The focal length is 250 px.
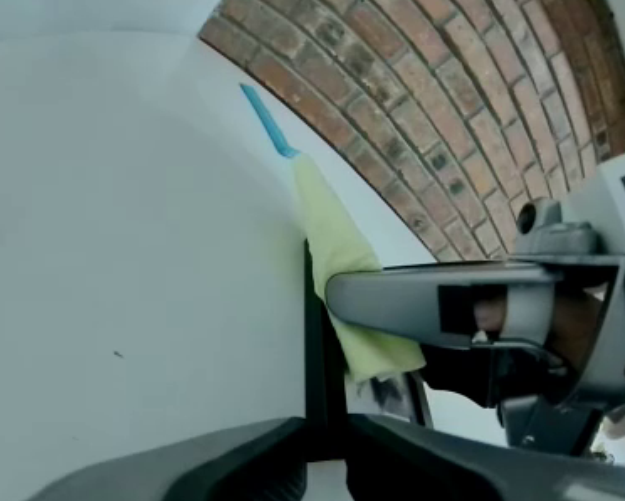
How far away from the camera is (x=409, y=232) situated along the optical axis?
568 mm

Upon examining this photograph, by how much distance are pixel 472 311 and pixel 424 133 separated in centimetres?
49.3

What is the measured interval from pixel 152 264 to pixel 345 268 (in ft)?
0.31

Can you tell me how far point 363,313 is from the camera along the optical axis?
114mm

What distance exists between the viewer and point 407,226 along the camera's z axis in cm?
60.1

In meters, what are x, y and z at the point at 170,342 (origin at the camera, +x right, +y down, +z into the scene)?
(-0.054, 0.033, 0.085)

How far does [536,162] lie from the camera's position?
472mm

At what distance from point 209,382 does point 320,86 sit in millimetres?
498

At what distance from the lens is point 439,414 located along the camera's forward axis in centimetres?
18.9

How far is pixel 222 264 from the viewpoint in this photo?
0.420ft

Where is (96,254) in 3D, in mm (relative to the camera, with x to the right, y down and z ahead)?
(-84, -2, 84)

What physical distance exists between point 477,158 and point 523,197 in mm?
181

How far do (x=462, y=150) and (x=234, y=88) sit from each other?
446mm

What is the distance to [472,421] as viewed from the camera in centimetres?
23.7

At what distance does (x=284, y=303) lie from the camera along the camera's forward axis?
141 millimetres

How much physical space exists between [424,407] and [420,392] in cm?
1.2

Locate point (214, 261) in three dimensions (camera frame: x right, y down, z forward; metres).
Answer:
(-0.050, 0.005, 0.125)

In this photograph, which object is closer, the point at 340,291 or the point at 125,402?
the point at 125,402

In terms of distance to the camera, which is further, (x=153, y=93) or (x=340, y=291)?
(x=153, y=93)

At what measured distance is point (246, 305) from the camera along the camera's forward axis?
122 millimetres

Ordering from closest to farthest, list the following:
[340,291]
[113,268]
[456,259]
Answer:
[113,268] < [340,291] < [456,259]

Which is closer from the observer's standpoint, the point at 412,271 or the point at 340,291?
the point at 412,271

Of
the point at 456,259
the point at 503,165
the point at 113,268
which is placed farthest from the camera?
the point at 456,259
